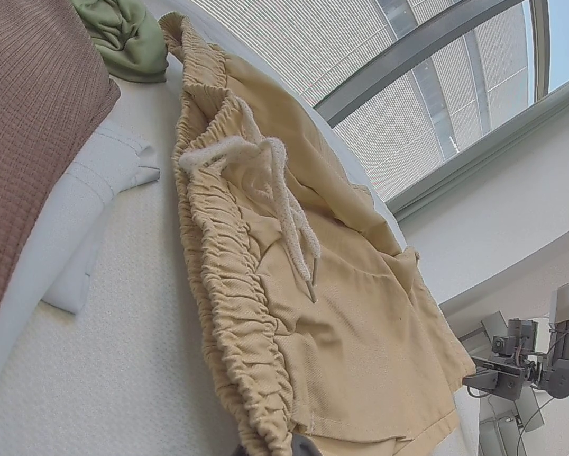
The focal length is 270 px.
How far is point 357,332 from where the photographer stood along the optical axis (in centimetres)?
17.7

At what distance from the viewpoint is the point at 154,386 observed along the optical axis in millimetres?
66

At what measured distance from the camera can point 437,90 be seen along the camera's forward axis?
1.492 metres

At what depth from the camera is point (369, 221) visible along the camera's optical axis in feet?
0.875

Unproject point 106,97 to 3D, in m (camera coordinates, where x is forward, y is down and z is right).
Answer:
(0.112, -0.065, -0.080)

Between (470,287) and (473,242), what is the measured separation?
32.7cm

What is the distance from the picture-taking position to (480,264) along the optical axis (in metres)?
1.703

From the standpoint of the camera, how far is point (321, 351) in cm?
12.5

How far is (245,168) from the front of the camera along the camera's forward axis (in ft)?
0.459

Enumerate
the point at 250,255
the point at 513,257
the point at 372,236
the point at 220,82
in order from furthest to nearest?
the point at 513,257 → the point at 372,236 → the point at 220,82 → the point at 250,255

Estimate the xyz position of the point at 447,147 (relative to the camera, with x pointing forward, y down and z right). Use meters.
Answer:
(1.877, -0.635, 1.179)

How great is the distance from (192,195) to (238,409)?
0.274 ft

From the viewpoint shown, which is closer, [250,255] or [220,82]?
[250,255]

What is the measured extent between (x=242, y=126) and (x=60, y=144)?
0.287 ft

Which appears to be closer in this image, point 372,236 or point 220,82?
point 220,82

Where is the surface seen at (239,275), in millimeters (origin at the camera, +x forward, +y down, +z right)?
(101, 18, -17)

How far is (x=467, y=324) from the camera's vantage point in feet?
6.806

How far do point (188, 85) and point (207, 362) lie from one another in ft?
0.468

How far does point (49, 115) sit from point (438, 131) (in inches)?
83.04

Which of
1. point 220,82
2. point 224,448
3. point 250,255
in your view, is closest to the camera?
point 224,448

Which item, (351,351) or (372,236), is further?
(372,236)

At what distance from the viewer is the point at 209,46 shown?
0.176 m

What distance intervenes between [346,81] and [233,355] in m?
1.641
